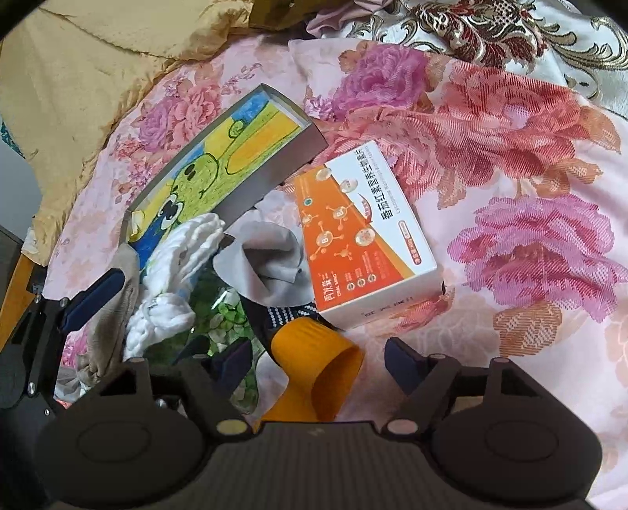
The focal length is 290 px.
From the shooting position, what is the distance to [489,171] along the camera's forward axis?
174 mm

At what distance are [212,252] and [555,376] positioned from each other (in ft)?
0.778

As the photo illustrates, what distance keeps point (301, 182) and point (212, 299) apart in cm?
11.8

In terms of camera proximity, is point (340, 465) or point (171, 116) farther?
point (171, 116)

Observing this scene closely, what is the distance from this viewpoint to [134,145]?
53.7 centimetres

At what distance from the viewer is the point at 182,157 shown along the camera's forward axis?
0.461 meters

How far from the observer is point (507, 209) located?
15.7cm

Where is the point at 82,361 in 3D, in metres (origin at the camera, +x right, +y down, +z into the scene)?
(-0.225, 0.085, 0.201)

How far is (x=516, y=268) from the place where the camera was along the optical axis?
136 mm

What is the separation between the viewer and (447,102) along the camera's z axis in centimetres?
20.9

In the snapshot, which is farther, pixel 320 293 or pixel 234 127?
pixel 234 127

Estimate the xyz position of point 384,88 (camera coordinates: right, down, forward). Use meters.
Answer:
(0.073, -0.201, 0.266)

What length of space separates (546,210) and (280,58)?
547 millimetres

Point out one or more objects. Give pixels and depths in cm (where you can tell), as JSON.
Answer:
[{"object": "grey cloth", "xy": [271, 263], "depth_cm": 20.4}, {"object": "orange sock", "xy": [318, 373], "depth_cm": 14.5}, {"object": "open grey box", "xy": [275, 173], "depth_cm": 29.1}, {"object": "orange-and-white carton", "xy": [369, 235], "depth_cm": 18.1}, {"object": "beige cloth", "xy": [114, 314], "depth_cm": 18.9}, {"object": "dark dotted sock", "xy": [291, 314]}]

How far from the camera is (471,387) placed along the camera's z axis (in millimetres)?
77

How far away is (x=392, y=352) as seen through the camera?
4.77 inches

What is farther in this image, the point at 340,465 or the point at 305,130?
the point at 305,130

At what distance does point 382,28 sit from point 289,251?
32.7cm
